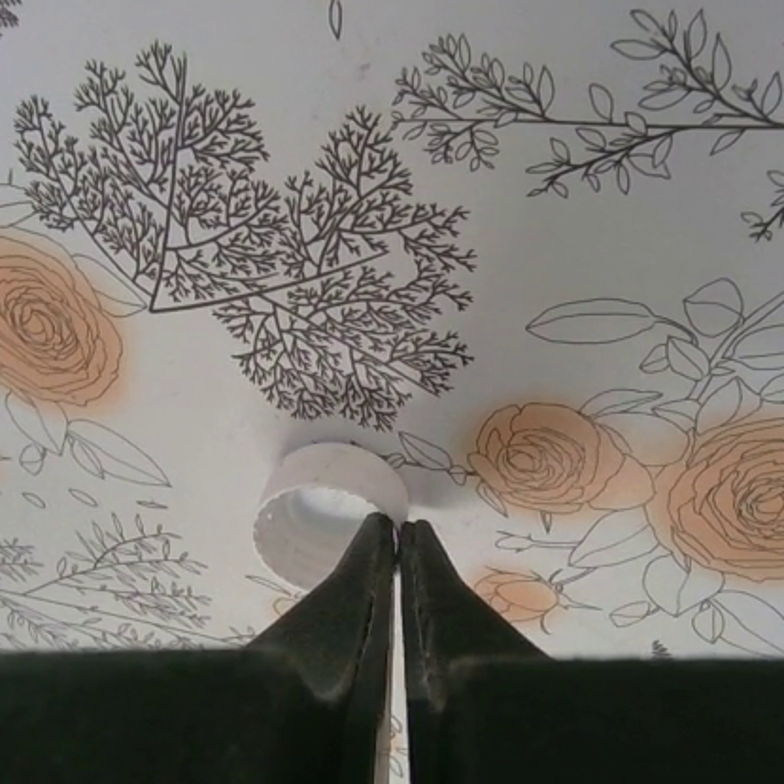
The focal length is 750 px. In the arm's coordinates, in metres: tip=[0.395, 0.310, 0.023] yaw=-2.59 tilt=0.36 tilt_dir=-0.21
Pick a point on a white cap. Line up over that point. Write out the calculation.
White cap: pixel (325, 486)
Going straight down, the gripper lands at: (410, 504)
Error right in the picture ≈ -0.014 m
Error up in the picture ≈ 0.010 m
Picture right, in the arm's axes = (cos(yaw), sin(yaw)) = (cos(-2.59), sin(-2.59)) = (-0.852, -0.524)
Picture up, in the arm's axes = (-sin(yaw), cos(yaw)) = (0.524, -0.852)
Move = error right · picture right + error up · picture up = -0.014 · (-0.852, -0.524) + 0.010 · (0.524, -0.852) = (0.017, -0.001) m
Target = tip + move = (0.395, 0.310) + (0.017, -0.001) = (0.412, 0.309) m
Length of the move = √(0.017² + (-0.001)²) = 0.017 m
Already lined up (within 0.02 m)? 0.017 < 0.02, so yes
